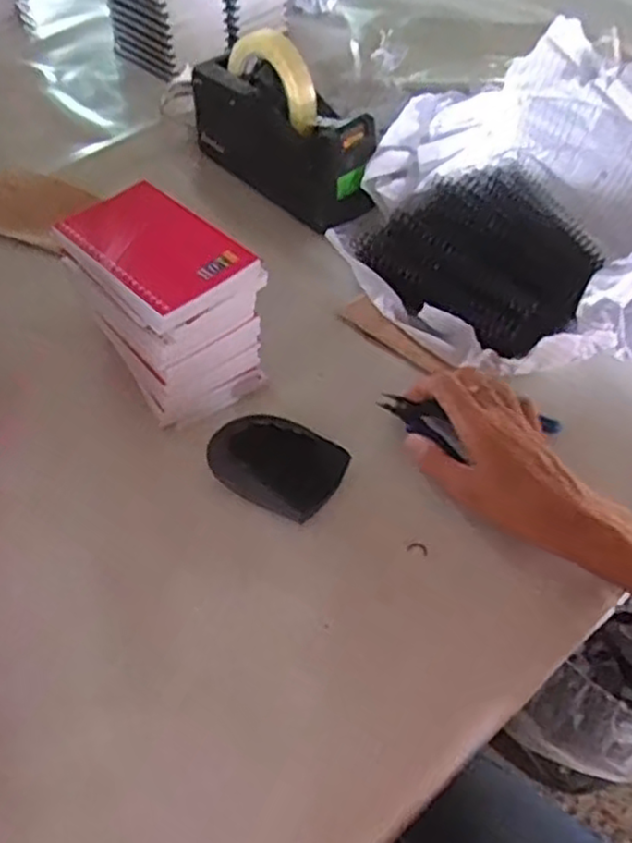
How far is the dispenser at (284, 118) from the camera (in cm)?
65.6
